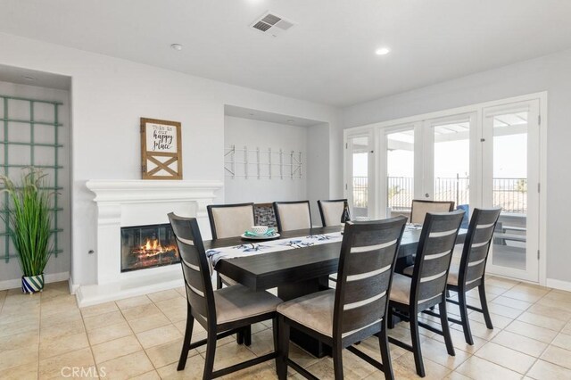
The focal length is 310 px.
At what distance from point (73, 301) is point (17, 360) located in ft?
3.83

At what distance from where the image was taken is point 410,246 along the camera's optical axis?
2307 mm

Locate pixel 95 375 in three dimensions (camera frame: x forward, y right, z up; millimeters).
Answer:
(1970, -1209, -1175)

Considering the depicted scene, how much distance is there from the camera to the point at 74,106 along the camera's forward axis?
11.1 feet

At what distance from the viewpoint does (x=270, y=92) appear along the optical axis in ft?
16.4

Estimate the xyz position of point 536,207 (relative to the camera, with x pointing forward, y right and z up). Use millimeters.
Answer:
(3701, 2994, -207)

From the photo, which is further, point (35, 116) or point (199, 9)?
point (35, 116)

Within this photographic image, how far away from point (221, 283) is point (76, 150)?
2.25 m

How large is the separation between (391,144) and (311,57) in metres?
2.33

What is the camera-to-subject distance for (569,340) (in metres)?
2.39

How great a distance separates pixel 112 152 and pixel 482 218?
3.76 m

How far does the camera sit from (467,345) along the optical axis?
90.6 inches

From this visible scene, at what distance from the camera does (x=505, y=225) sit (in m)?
3.98

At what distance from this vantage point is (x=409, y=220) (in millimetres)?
4066

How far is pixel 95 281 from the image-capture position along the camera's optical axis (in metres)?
3.56

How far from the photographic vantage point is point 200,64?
3.84 m

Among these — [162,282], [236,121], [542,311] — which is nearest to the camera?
[542,311]

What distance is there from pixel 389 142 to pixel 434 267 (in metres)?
3.61

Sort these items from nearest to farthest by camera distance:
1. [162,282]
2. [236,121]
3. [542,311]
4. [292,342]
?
[292,342] < [542,311] < [162,282] < [236,121]

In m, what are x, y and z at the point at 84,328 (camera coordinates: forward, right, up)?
(2.62, -1.70, -1.17)

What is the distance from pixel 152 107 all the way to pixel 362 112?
355cm

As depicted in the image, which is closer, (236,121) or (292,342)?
(292,342)
